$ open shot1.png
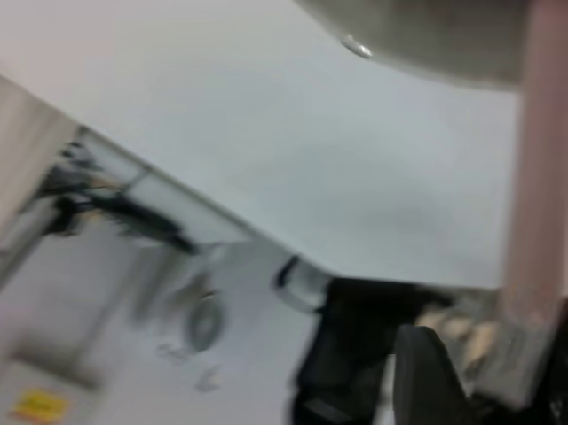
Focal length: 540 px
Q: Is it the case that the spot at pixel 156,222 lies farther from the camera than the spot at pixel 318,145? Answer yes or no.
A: Yes
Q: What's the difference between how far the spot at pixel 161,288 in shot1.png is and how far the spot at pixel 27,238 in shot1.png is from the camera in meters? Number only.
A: 1.18
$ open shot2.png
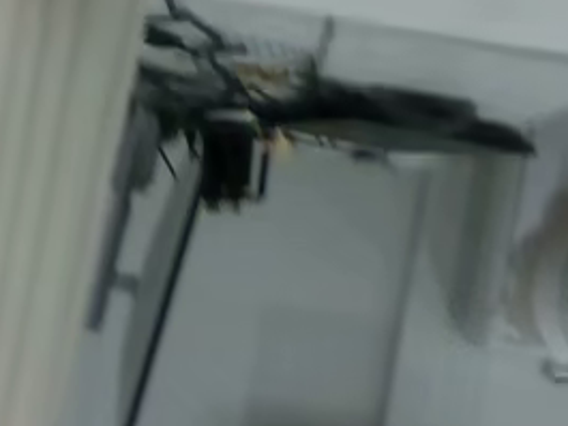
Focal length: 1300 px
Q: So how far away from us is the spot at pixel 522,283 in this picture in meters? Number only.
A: 2.49
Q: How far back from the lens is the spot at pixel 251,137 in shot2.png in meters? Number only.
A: 2.06
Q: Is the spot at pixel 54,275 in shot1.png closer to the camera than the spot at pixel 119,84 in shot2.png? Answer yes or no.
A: No
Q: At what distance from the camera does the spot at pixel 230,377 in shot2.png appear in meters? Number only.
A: 2.92
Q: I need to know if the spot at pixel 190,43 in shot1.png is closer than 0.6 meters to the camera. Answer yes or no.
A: Yes
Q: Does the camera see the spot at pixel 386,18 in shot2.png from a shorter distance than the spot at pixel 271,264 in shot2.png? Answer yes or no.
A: Yes
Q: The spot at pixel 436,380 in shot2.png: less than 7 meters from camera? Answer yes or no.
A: Yes
